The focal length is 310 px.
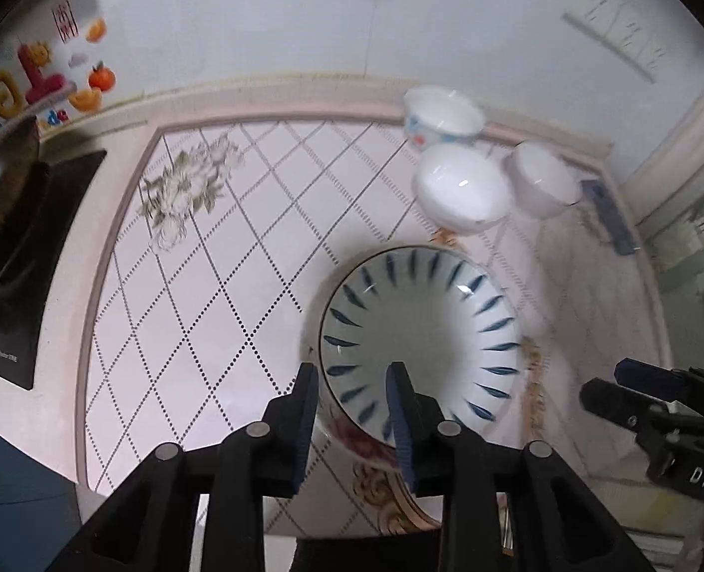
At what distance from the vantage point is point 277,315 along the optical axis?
286 mm

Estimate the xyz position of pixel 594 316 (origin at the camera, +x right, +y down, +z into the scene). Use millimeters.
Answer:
(331, 40, 321)

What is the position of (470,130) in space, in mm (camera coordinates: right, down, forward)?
(149, -198, 332)

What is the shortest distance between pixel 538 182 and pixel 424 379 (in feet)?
1.003

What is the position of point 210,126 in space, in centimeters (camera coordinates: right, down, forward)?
(-21.2, -24.2, 38.3)

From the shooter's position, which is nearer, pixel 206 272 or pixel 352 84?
pixel 206 272

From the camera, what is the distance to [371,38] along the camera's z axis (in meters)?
0.320

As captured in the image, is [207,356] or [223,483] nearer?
[223,483]

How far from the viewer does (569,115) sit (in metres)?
0.394

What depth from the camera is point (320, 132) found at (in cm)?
38.9

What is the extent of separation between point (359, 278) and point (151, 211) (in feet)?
0.919

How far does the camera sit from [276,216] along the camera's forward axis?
0.328 metres

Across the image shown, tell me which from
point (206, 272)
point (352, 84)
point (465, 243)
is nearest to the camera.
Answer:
point (206, 272)

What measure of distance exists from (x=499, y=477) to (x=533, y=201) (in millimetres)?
375

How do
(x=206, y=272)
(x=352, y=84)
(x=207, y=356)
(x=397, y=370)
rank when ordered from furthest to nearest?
(x=352, y=84)
(x=206, y=272)
(x=207, y=356)
(x=397, y=370)

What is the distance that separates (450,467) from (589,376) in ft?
1.182

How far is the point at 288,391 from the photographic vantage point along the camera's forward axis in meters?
0.259

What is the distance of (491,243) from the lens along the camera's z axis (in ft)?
1.124

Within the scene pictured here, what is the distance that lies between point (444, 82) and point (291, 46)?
23.6 centimetres

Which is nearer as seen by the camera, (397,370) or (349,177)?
(397,370)

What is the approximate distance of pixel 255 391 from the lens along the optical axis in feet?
0.841

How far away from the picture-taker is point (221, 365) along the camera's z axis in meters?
0.262

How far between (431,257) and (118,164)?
47.4cm
